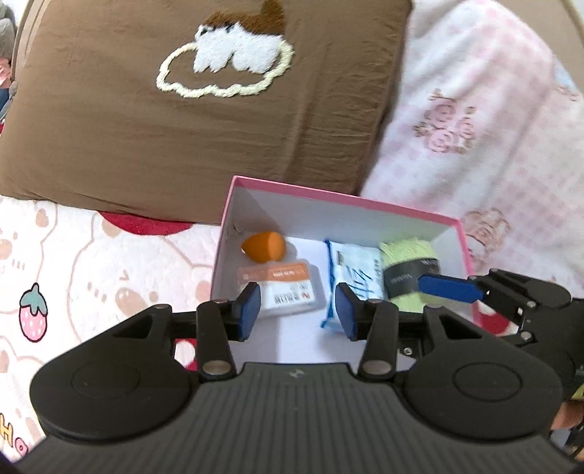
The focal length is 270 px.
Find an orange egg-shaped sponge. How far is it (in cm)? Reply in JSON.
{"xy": [262, 247], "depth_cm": 30.9}
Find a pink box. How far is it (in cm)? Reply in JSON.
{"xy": [309, 216], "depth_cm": 31.3}
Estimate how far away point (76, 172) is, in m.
0.270
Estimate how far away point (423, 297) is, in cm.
28.5
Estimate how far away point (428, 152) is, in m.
0.285
